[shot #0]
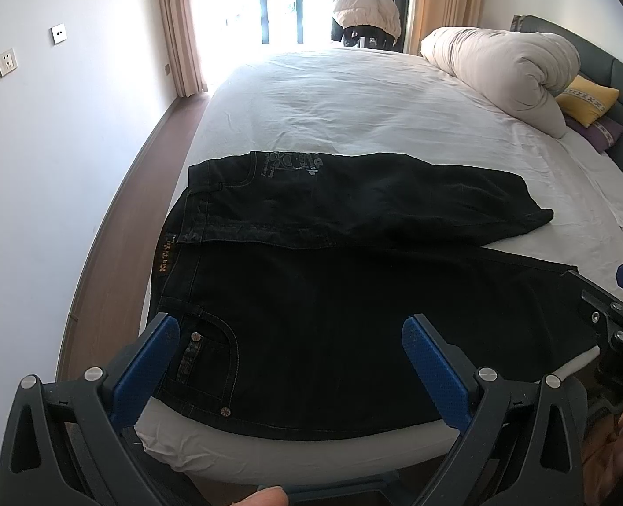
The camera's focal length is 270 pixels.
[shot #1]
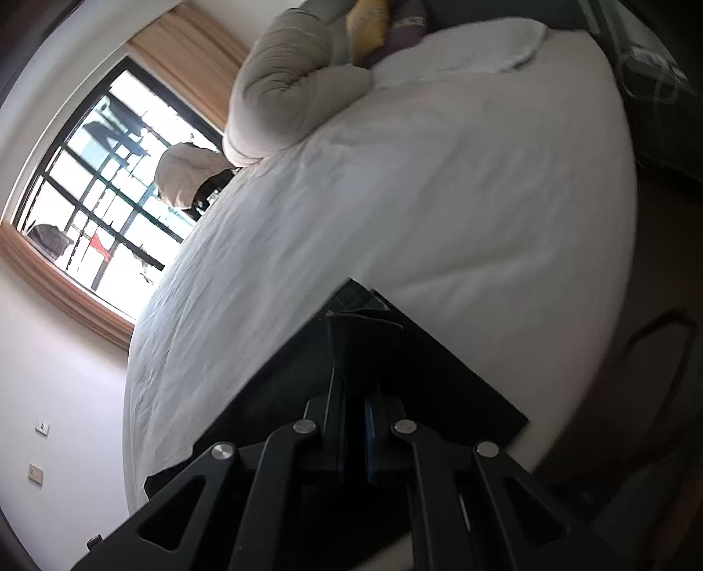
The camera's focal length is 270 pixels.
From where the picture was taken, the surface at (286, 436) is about 77 millimeters away.
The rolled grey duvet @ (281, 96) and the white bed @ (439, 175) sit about 877 millimeters from each other.
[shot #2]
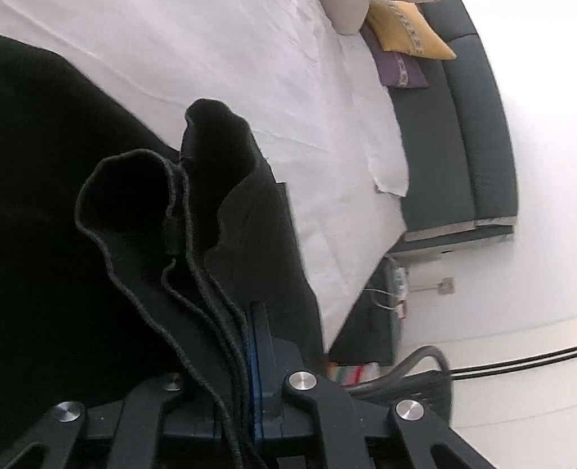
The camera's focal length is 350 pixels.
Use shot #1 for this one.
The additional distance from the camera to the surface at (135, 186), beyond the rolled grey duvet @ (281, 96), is 1670 millimeters.
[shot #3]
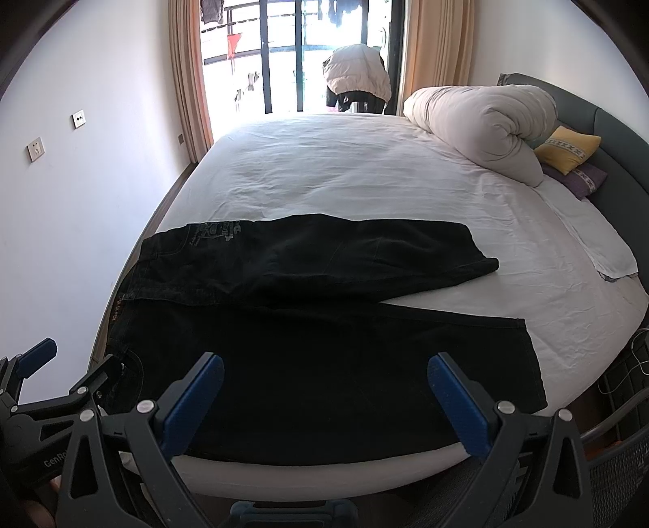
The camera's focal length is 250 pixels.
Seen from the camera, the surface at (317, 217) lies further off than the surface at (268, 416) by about 211 millimeters.
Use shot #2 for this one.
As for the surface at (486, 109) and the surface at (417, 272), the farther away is the surface at (417, 272).
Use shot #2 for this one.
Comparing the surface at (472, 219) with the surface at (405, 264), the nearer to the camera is the surface at (472, 219).
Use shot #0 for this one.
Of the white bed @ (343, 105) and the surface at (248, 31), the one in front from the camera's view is the white bed @ (343, 105).
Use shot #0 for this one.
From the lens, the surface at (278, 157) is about 492 millimeters away.
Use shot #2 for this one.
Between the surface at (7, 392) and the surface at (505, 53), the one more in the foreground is the surface at (7, 392).
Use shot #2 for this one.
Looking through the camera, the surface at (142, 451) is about 58 millimeters away.
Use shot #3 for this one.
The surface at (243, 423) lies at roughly 218 millimeters from the camera.
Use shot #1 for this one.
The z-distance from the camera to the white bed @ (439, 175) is 328 millimeters.
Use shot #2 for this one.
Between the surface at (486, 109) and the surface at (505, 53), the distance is 428 millimeters.
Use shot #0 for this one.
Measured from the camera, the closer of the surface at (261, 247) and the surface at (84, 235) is the surface at (261, 247).
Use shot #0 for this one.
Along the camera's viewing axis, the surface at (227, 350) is 292 millimeters out.
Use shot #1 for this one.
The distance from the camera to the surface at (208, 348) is 458 millimeters.
